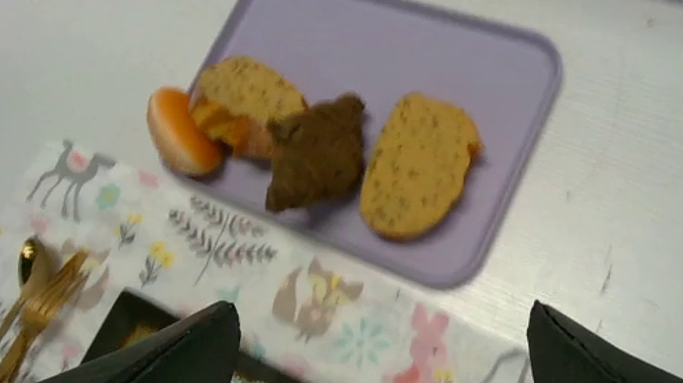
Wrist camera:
Sanity check: how long is the flat oval golden-yellow bread slice really? Answer in a sentence. Answer: Along its longest axis, the flat oval golden-yellow bread slice measures 11.4 centimeters.
How wide does the dark brown bun measure? Answer in a sentence. Answer: For the dark brown bun, the width is 6.6 centimeters.
Kindly provide the distance between the lavender rectangular tray at (516,70) and the dark brown bun at (316,152). Answer in a sentence. Answer: The lavender rectangular tray and the dark brown bun sit about 17.3 centimeters from each other.
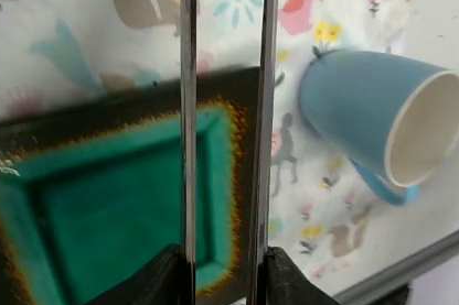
Sanity check: how long is the blue cup really? Answer in a sentence. Answer: Along its longest axis, the blue cup measures 12.2 centimeters.
How wide does the blue cup measure? Answer in a sentence. Answer: For the blue cup, the width is 7.9 centimeters.
